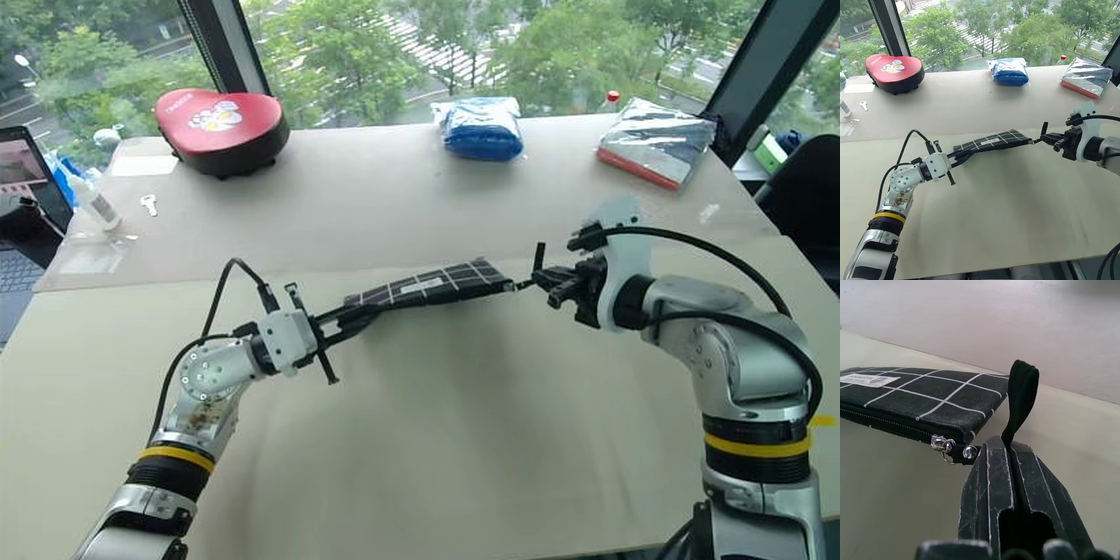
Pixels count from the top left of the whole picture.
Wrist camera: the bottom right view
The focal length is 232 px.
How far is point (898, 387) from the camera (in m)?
0.155
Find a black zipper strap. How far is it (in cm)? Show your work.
Position in the image: (1020, 399)
Opposite edges: (1015, 432), (1026, 363)
Span in pixels = √((1026 - 1015)² + (432 - 363)²) = 70 px
Physical span ≈ 2.6 cm
Distance = focal length · physical span / span in pixels = 232 · 2.6 / 70 = 8.6 cm
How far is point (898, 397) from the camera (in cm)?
13.6
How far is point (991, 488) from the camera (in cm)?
6.1
